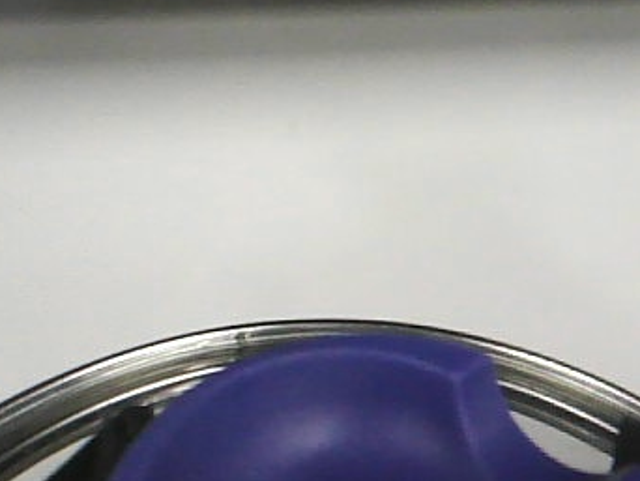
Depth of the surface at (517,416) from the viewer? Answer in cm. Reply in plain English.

It's roughly 17.4 cm from the lens.

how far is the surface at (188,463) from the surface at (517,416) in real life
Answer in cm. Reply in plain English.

It's about 8.9 cm.

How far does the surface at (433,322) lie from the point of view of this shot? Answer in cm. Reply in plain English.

The camera is 44.9 cm from the surface at (433,322).

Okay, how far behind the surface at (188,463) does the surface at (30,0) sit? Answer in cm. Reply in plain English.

25.4 cm behind.

